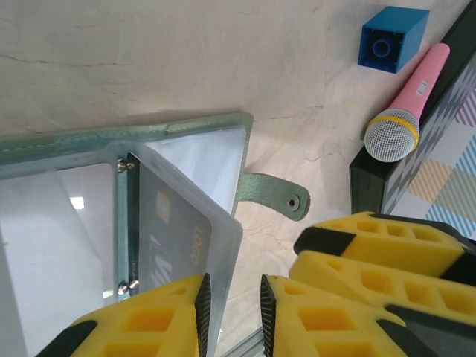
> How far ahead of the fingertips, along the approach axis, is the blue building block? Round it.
17 cm
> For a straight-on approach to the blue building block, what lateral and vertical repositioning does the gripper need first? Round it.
Right by 11 cm, up by 7 cm
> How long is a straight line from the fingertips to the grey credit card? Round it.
4 cm
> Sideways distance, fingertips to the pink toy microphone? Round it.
Right by 16 cm
